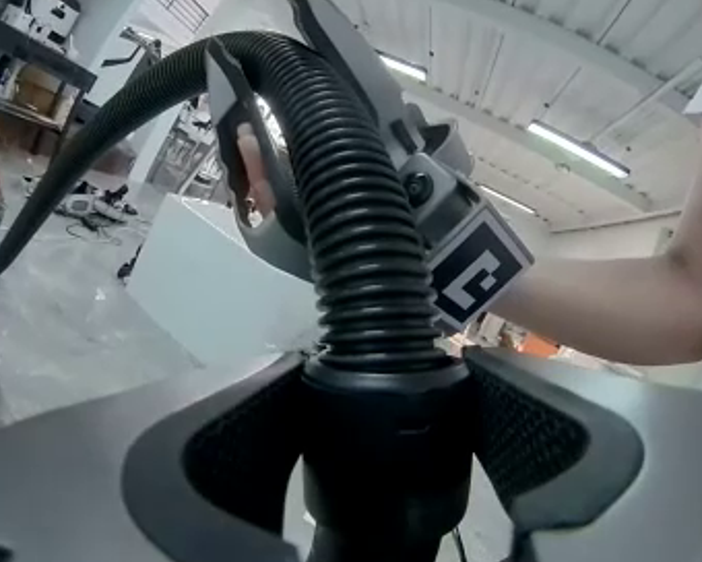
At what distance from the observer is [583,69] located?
5.778ft

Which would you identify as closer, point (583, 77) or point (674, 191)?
point (583, 77)

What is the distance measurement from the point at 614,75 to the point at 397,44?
2.45m

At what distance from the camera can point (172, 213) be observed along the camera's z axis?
1.39 m

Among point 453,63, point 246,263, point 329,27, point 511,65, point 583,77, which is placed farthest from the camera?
point 453,63

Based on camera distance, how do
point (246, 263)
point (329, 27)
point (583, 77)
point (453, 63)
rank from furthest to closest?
point (453, 63) → point (583, 77) → point (246, 263) → point (329, 27)

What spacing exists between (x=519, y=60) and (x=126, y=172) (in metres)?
4.23

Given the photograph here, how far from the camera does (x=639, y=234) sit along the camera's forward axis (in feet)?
10.79

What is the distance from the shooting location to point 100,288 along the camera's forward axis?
54.70 inches

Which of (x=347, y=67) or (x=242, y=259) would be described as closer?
(x=347, y=67)

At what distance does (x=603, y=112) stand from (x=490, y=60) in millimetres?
1261

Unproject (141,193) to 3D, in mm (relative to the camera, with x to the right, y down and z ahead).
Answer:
(-2192, -797, 2869)

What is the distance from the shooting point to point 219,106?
14.4 cm

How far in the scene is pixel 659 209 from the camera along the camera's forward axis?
2.84m

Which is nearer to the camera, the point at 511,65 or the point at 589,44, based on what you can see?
the point at 589,44

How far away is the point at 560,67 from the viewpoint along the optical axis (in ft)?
6.25

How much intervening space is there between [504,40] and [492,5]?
47.7 centimetres

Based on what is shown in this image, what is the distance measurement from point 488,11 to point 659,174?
2.75m

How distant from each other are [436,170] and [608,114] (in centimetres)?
342.2

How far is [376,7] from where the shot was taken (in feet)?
7.86

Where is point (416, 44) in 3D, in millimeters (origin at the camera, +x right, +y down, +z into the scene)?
(698, -2603, 2758)

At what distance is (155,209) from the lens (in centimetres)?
272.9

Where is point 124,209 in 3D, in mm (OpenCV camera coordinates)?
(-1671, -436, 2024)
